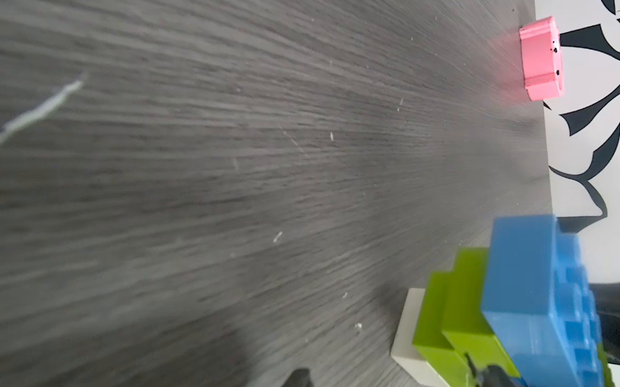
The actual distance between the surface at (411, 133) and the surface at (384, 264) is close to 68 mm.
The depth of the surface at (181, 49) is 96 mm.
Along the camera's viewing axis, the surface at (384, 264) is 156 mm out.
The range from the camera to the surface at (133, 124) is 87 mm.
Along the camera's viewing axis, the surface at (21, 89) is 75 mm out.
